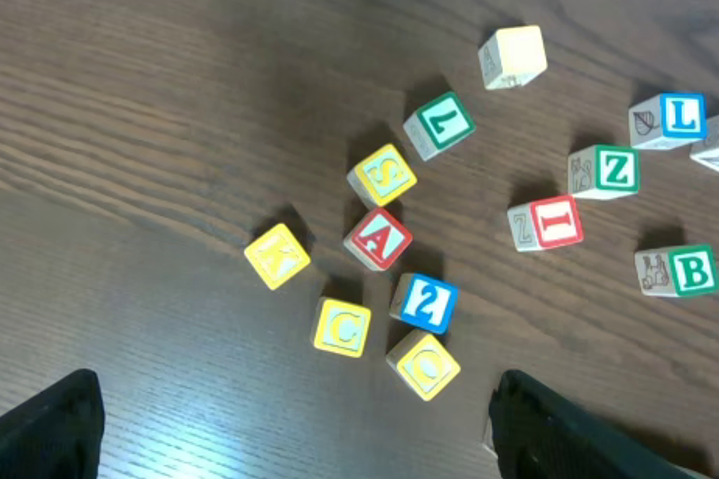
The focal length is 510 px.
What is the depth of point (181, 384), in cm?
32.4
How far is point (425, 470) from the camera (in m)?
0.327
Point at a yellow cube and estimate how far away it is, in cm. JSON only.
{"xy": [277, 257], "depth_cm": 30.5}
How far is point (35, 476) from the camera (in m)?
0.076
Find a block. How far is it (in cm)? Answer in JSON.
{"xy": [512, 52], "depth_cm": 32.6}
